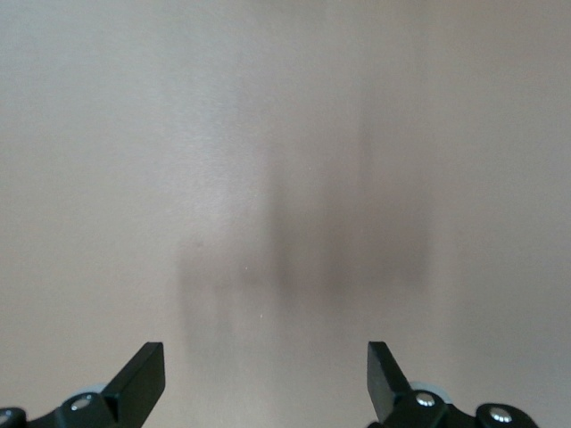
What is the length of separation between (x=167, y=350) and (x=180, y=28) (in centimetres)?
19.4

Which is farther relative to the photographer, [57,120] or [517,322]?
[517,322]

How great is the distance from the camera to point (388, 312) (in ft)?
0.735

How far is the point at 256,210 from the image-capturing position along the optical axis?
0.211m

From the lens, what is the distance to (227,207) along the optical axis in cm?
21.0

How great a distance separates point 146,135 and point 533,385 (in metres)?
0.302

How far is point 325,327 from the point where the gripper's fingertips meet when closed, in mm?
68

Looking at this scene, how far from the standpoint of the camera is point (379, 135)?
0.688 ft

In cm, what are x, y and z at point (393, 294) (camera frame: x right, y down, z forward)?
(6.8, 5.0, 22.3)

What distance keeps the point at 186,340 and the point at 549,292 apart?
9.45 inches

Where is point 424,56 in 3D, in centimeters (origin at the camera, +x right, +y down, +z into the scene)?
(8.1, -9.6, 20.5)

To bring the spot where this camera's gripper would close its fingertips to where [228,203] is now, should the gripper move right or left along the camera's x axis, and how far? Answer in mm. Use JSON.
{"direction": "left", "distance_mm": 26}

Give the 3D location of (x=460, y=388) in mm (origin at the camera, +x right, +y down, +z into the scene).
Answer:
(117, 116, 233)

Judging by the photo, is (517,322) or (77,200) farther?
(517,322)

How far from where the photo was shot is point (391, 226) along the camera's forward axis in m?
0.217

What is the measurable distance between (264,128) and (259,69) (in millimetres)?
34

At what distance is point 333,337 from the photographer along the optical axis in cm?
22.4

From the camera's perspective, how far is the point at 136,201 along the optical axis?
0.206 meters

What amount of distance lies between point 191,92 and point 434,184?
15.8cm

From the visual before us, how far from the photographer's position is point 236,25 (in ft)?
0.647

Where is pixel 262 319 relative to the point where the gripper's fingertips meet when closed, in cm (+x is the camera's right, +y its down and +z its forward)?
(-0.6, 0.2, 5.5)

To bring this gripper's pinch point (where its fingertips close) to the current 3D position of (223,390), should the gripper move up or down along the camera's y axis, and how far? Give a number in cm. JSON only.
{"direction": "down", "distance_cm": 5.0}

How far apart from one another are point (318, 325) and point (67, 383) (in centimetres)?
16.3

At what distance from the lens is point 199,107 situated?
0.202 metres

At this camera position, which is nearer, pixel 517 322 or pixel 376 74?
pixel 376 74
